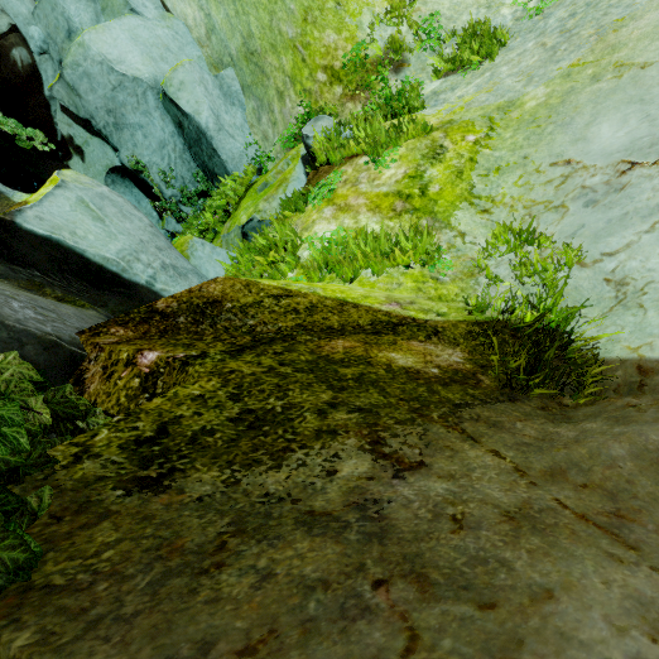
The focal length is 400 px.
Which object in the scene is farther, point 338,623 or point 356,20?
point 356,20

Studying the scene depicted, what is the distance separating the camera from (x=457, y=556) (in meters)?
1.21

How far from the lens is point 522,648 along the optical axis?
99 cm

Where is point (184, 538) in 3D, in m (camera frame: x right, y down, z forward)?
(-0.43, 0.62, 1.17)

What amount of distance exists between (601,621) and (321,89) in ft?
34.0

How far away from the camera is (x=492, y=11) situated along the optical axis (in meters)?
8.24

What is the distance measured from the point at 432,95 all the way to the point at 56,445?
339 inches

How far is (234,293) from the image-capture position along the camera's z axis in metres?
2.98

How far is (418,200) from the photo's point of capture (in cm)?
528

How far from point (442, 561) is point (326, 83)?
33.5 ft

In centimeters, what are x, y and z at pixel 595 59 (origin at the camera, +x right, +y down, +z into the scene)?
(353, -357, 549)

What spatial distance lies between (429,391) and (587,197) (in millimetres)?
3348

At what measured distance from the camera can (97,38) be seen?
909 cm

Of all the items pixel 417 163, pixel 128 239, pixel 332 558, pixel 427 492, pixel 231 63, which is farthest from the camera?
pixel 231 63

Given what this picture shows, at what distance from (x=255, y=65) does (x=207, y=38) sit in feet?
4.76

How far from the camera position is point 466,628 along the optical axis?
1010 millimetres

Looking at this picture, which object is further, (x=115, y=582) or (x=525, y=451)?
(x=525, y=451)

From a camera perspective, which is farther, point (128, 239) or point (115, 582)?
point (128, 239)

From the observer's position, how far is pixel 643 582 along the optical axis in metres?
1.26

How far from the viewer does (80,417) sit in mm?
1557

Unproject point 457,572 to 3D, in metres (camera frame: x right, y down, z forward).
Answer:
(0.38, 0.72, 1.16)

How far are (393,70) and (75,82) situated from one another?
23.4ft

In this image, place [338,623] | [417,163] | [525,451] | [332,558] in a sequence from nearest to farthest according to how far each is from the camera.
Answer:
[338,623] → [332,558] → [525,451] → [417,163]
